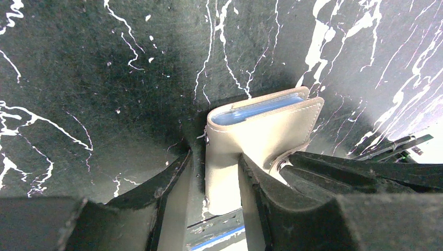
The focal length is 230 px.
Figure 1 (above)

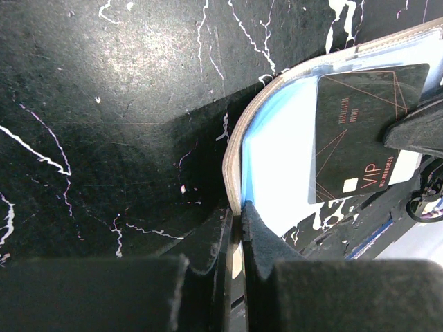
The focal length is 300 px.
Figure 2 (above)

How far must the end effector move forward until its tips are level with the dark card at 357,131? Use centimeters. 3.4 cm
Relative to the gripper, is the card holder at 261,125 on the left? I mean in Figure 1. no
